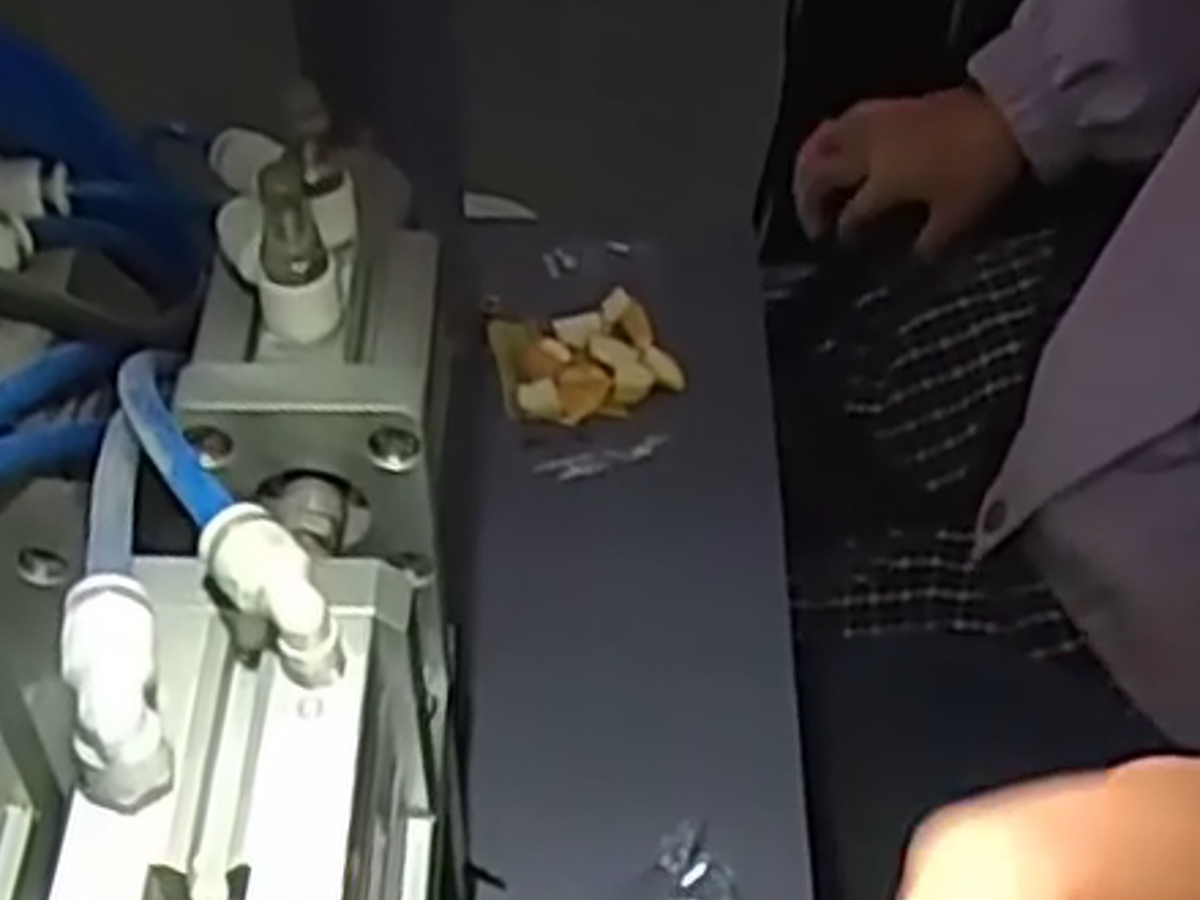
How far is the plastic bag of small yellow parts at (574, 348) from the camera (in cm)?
53.4
